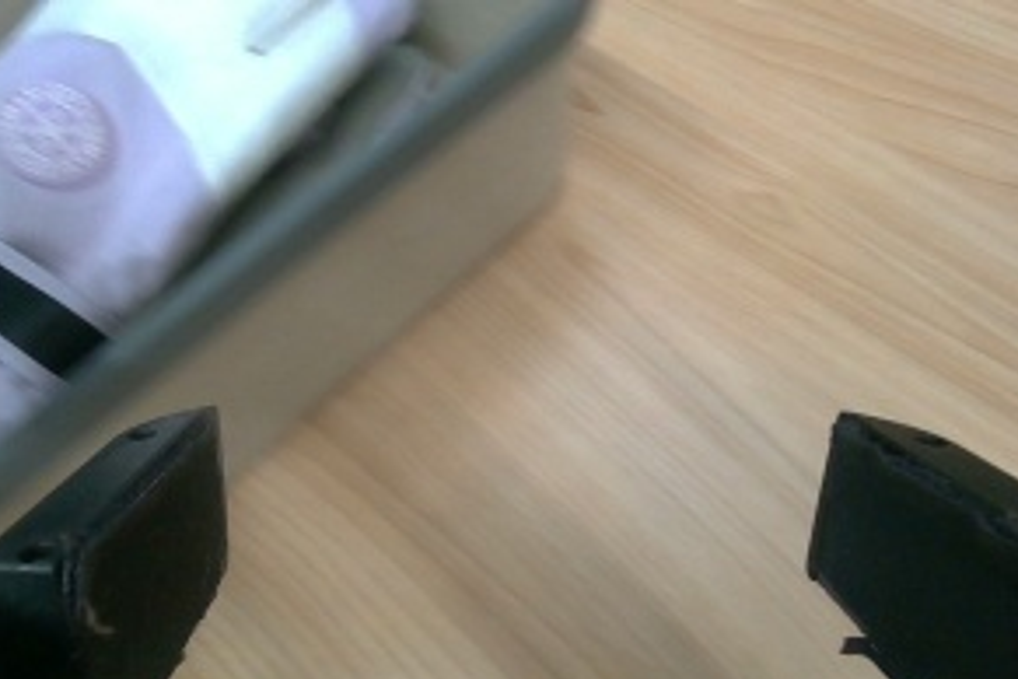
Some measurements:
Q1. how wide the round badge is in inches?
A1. 1.3 inches

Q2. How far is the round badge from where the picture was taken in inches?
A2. 8.3 inches

